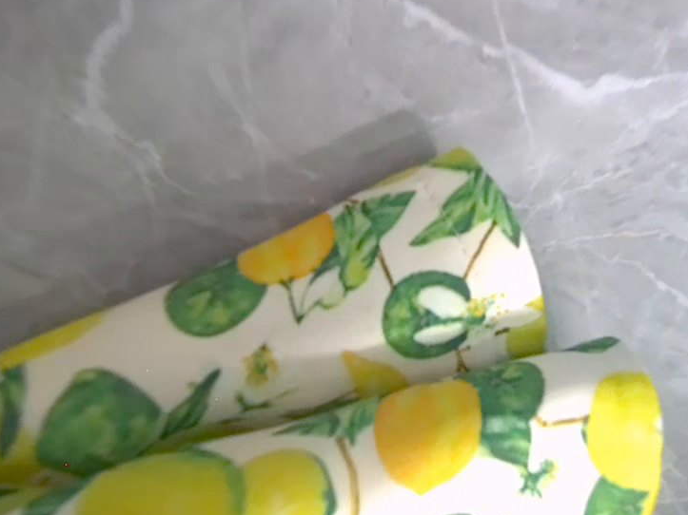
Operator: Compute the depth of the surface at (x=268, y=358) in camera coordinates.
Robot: About 12.3cm
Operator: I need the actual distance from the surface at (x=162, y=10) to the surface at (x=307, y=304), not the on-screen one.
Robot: About 6.3cm
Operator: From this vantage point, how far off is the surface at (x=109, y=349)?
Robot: About 12.4cm
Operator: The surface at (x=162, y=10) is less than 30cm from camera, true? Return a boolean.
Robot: True
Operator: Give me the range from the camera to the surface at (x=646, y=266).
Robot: About 17.0cm
